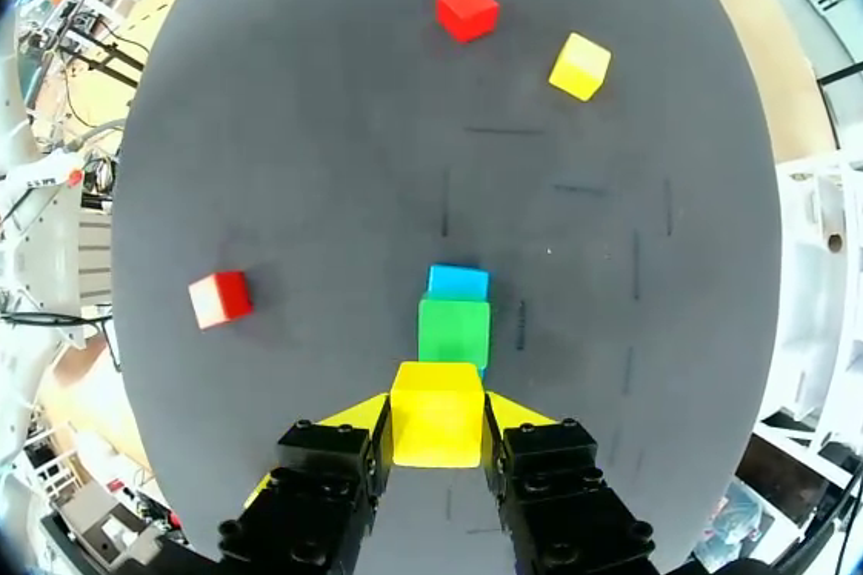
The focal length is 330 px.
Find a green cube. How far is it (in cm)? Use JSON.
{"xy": [456, 332], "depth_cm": 13.6}
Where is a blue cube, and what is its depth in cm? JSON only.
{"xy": [459, 283], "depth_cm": 16.3}
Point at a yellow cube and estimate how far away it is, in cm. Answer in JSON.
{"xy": [436, 403], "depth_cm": 9.4}
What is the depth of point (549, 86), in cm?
18.4
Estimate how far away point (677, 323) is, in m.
0.197
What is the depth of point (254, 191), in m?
0.187
